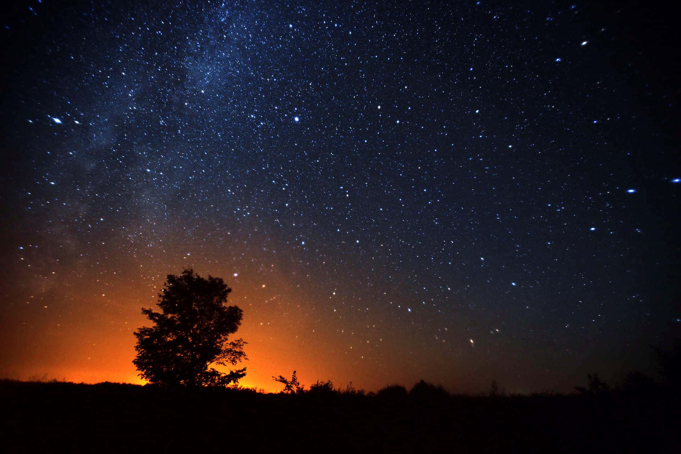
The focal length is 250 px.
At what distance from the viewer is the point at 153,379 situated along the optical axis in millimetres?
11328

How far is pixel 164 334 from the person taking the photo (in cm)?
1215

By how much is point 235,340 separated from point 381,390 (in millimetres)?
8446

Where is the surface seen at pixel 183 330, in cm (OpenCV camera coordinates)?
(-794, 524, 1255)

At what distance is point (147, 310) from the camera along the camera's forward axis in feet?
41.1

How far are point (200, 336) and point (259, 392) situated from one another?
23.2ft

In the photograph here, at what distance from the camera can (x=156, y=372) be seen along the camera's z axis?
11.4 m

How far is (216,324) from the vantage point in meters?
13.5

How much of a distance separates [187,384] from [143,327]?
3590 millimetres

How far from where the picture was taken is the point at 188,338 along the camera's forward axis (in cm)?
1249

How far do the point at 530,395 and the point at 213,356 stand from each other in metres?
13.4

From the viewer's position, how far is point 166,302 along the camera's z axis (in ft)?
42.2

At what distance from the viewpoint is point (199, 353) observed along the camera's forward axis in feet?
40.5

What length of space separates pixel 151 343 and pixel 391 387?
11.2 m

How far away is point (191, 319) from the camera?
1296 cm

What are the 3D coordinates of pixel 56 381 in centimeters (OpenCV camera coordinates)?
(-952, 517, 834)

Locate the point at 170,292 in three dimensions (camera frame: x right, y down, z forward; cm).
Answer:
(-902, 350, 1320)

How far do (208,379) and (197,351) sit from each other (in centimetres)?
145
